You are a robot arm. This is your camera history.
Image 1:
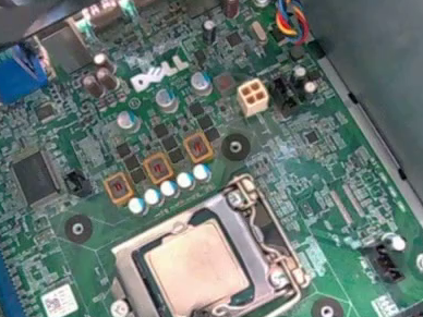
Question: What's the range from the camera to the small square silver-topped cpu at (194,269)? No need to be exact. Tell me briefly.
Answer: 17 centimeters.

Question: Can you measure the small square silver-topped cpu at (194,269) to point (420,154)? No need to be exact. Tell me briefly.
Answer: It's about 10 centimeters.

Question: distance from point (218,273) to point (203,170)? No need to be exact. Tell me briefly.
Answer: That's roughly 4 centimeters.

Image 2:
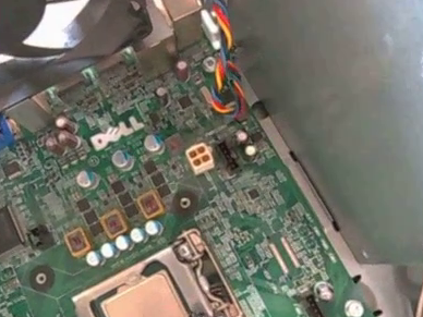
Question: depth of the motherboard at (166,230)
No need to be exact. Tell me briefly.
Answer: I'd estimate 20 centimeters.

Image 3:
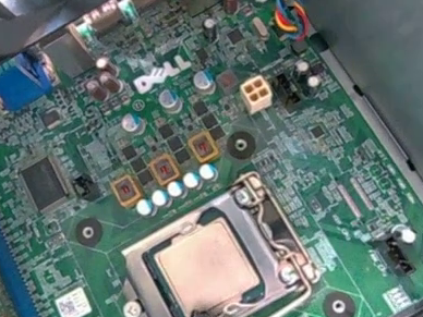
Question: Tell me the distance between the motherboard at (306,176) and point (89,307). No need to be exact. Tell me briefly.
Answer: I get 11 centimeters.

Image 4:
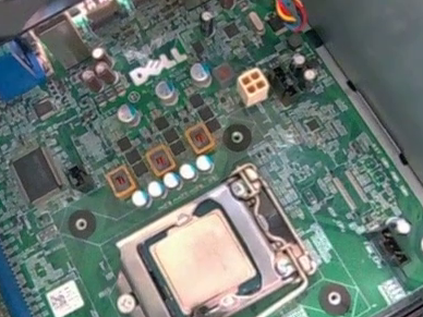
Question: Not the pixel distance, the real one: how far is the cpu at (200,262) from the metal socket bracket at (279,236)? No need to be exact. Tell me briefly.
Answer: That's roughly 3 centimeters.

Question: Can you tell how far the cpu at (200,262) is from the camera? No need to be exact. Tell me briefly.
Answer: 17 centimeters from the camera.

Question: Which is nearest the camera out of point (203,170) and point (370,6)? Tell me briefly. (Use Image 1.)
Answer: point (370,6)

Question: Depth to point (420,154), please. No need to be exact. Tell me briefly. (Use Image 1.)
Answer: Somewhere near 17 centimeters.

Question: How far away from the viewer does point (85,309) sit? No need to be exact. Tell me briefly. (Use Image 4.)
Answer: Depth: 17 centimeters.

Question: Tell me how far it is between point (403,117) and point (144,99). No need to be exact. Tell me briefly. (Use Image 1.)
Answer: Just about 11 centimeters.

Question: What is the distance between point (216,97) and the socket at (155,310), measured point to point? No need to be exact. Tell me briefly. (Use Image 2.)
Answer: 10 centimeters or so.

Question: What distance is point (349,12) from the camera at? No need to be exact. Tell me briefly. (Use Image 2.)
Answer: I'd say 11 centimeters.

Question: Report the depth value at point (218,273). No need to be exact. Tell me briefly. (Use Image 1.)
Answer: 17 centimeters from the camera.

